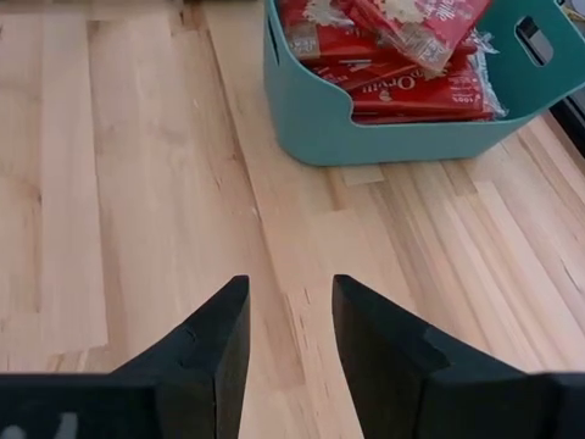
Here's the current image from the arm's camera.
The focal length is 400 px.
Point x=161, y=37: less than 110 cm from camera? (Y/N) Y.
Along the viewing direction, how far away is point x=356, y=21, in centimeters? Around 33.5 cm.
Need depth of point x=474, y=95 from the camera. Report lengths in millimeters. Estimated at 348 mm.
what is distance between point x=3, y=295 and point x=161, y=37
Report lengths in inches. Looks like 12.6 in.
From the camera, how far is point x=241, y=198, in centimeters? I'd estimate 36.2 cm.
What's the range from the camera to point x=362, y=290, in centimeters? Approximately 9.6 cm.
